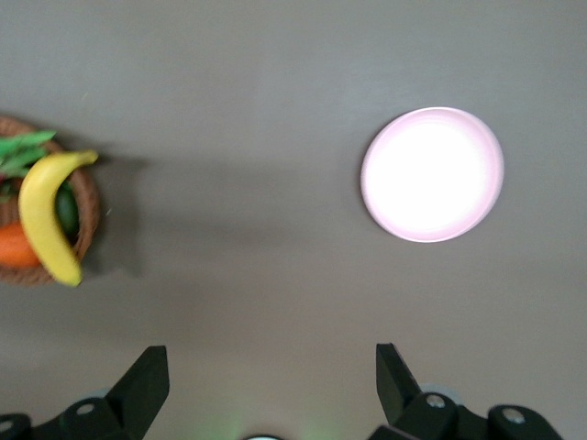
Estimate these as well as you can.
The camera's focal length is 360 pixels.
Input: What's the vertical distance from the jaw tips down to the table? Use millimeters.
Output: 400 mm
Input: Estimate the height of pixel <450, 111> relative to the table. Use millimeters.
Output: 20 mm
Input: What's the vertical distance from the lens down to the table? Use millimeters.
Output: 543 mm
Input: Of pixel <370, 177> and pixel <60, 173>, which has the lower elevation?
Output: pixel <370, 177>
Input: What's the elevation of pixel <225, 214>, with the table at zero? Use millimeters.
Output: 0 mm
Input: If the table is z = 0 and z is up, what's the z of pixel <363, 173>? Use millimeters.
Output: 21 mm
